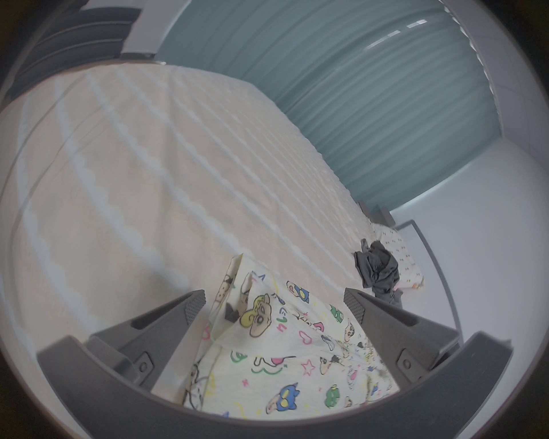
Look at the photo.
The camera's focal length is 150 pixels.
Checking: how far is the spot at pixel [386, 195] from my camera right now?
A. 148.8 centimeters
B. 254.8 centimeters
A. 148.8 centimeters
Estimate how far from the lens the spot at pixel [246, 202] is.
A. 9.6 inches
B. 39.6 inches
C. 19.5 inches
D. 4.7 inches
A. 9.6 inches
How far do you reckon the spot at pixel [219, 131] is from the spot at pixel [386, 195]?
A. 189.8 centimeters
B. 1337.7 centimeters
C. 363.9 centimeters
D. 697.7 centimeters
A. 189.8 centimeters
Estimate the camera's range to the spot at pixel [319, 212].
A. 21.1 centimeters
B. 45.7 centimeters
B. 45.7 centimeters
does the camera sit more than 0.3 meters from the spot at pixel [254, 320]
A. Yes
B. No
B. No
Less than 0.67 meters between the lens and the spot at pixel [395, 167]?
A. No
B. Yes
A. No
